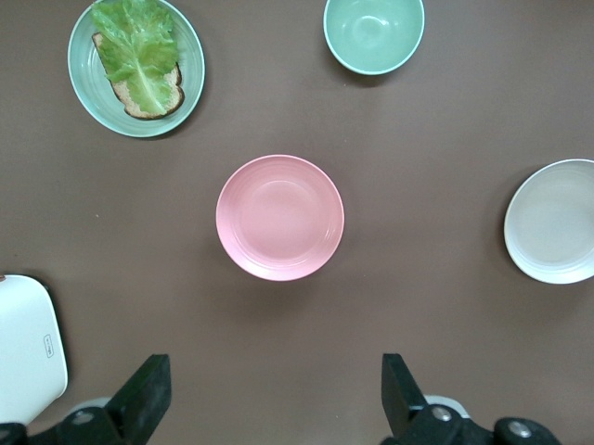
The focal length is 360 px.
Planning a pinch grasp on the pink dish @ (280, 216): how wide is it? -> I'd say 20.0 cm.
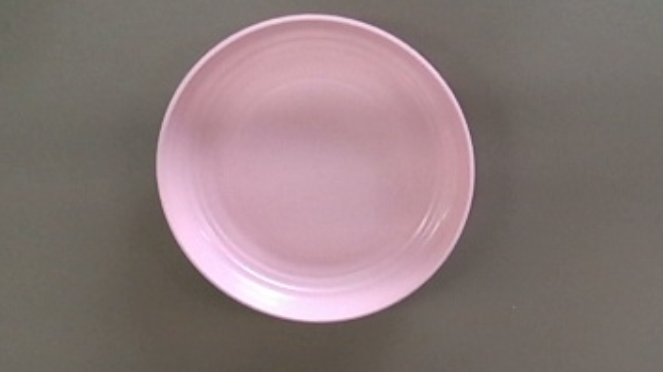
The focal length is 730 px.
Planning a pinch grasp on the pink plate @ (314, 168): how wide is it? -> I'd say 19.9 cm.
